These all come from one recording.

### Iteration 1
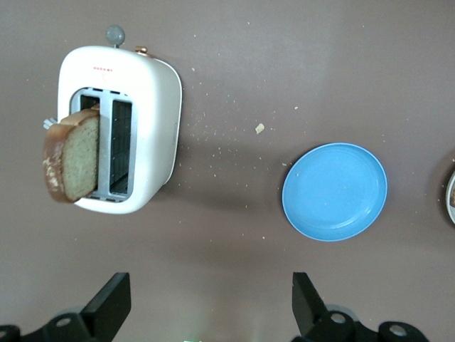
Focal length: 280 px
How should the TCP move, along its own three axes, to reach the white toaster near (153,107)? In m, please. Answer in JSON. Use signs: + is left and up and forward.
{"left_m": 0.087, "up_m": 0.130, "forward_m": 0.197}

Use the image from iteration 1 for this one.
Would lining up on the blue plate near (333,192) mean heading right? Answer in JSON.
{"answer": true}


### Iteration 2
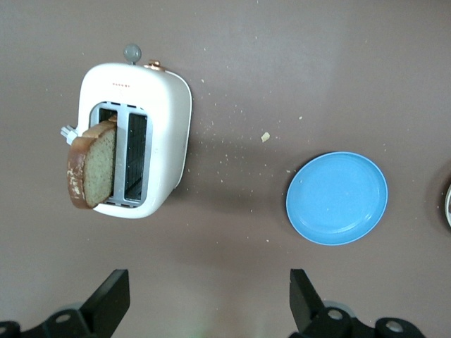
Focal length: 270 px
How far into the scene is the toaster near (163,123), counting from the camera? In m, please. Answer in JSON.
{"answer_m": 0.368}


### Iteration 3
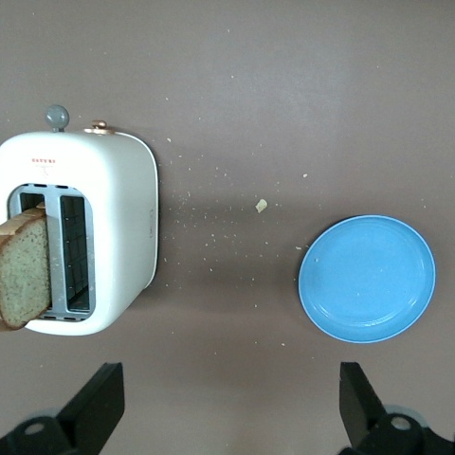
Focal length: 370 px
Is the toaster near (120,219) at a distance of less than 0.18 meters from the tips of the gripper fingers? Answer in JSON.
{"answer": false}

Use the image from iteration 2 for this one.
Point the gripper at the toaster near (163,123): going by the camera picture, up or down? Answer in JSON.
{"answer": "up"}

